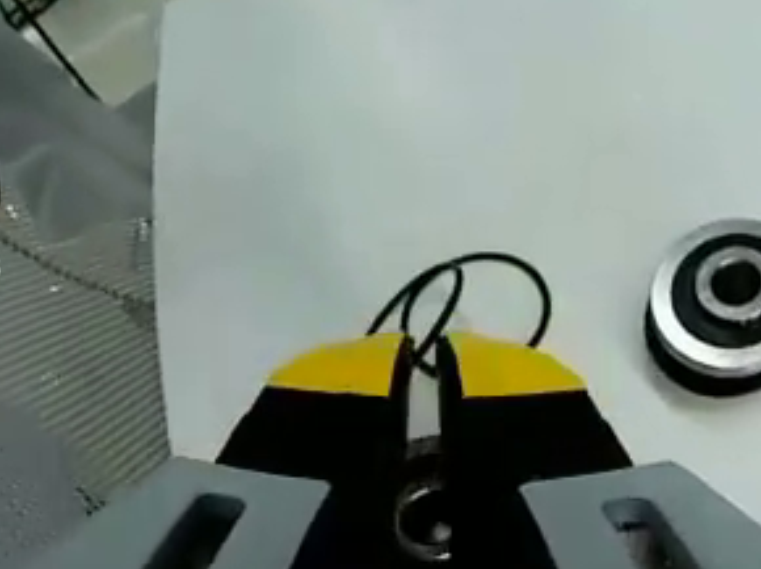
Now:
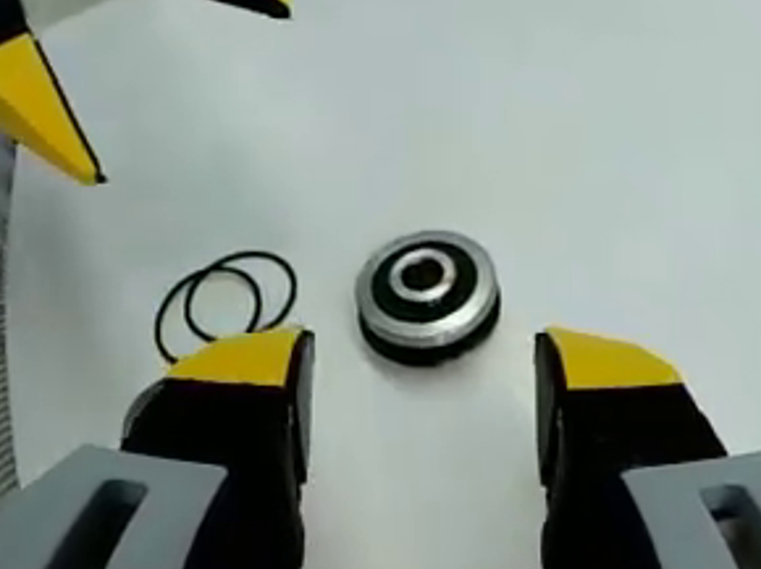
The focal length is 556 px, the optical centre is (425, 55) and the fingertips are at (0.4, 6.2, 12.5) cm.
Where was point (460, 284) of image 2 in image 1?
out of view
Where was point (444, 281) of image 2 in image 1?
out of view
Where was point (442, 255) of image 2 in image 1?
[757, 256]
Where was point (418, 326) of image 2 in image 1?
[726, 352]
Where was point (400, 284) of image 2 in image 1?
[709, 295]
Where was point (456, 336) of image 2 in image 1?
out of view
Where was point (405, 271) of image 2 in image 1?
[714, 277]
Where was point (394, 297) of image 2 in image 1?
[702, 313]
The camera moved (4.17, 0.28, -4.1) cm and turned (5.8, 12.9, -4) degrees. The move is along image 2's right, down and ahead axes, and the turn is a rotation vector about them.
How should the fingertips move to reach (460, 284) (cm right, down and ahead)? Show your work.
Match in image 1: out of view, so can't triangulate
Estimated depth ≈ 14.9 cm
Right of the camera ≈ 1.0 cm
Down from the camera ≈ 6.5 cm
Offset = (right, down, depth) − fingertips = (1.0, 6.5, 14.9) − (0.4, 6.2, 12.5) = (0.6, 0.3, 2.4) cm
Between the fingers? no
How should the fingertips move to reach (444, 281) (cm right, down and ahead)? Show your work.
Match in image 1: out of view, so can't triangulate
Estimated depth ≈ 14.9 cm
Right of the camera ≈ 0.6 cm
Down from the camera ≈ 6.4 cm
Offset = (right, down, depth) − fingertips = (0.6, 6.4, 14.9) − (0.4, 6.2, 12.5) = (0.2, 0.2, 2.4) cm
Between the fingers? no
